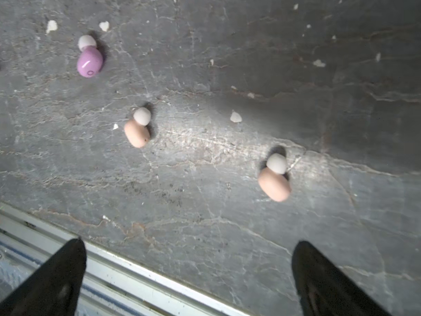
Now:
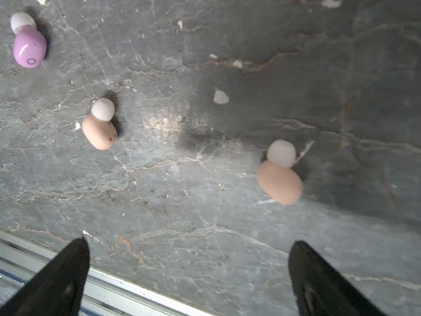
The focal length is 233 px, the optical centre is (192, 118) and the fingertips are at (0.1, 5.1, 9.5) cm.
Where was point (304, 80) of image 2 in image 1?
[297, 113]
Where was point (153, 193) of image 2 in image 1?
[171, 187]
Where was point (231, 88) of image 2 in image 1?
[244, 111]
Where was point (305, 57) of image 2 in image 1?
[299, 97]
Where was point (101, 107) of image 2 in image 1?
[141, 114]
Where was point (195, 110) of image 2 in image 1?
[215, 125]
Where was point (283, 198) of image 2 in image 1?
[276, 198]
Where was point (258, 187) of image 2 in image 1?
[257, 188]
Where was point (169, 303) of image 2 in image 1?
[171, 284]
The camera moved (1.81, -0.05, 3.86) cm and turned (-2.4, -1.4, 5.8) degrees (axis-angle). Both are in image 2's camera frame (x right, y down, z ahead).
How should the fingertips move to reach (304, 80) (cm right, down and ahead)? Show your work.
Match in image 1: (297, 113)
Lens distortion: small, but non-square pixels can throw off triangulation
Depth ≈ 9.9 cm
Right of the camera = (x − centre x) × depth / focal length = (304 − 192) × 9.9 / 233 = 4.8 cm
Down from the camera = (y − centre y) × depth / focal length = (80 − 118) × 9.9 / 233 = -1.6 cm
From the fingertips = (right, down, depth) − fingertips = (4.8, -1.6, 9.9) − (0.1, 5.1, 9.5) = (4.7, -6.7, 0.4) cm
Would closing now pinch that exact spot? no
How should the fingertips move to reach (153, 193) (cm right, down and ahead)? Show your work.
Match in image 1: (171, 187)
Lens distortion: small
With the camera's turn undone = (171, 187) rotated by (2.4, 1.4, -5.8) degrees = (183, 178)
Shift in x = 183 − 153 = 30 px
Pixels from centre = 183 − 192 = -9 px
Depth = (focal length × move right − pixels from centre × move ahead) / shift = (233 × 1.81 − (-9) × 3.86) / 30 = (421.73 − (-34.74)) / 30 = 456.47 / 30 = 15.2 cm
Right of the camera ≈ -2.5 cm
Down from the camera ≈ 4.6 cm
From the fingertips = (right, down, depth) − fingertips = (-2.5, 4.6, 15.2) − (0.1, 5.1, 9.5) = (-2.6, -0.5, 5.7) cm
Would closing now pinch that exact spot? no
